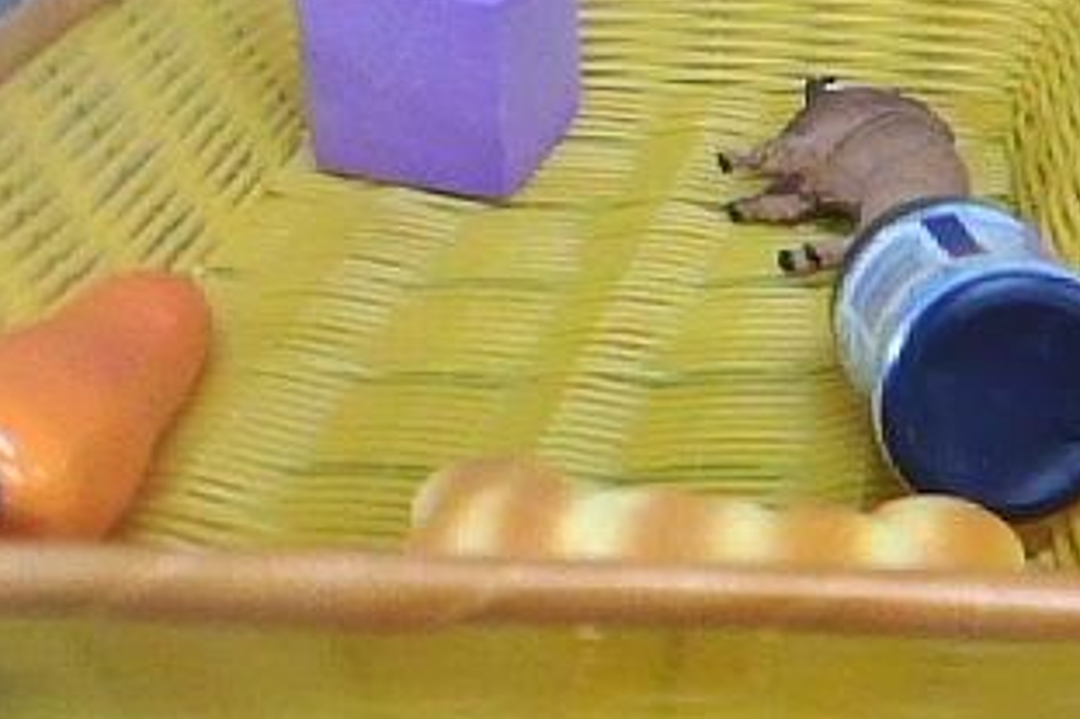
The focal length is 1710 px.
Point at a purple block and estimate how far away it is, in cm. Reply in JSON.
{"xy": [439, 32], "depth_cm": 45.2}
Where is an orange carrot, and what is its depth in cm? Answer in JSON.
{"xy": [60, 404], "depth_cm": 31.8}
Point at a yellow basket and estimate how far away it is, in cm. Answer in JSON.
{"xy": [248, 658], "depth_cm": 23.1}
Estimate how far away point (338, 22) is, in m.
0.458
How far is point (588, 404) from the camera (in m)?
0.386
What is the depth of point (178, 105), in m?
0.458
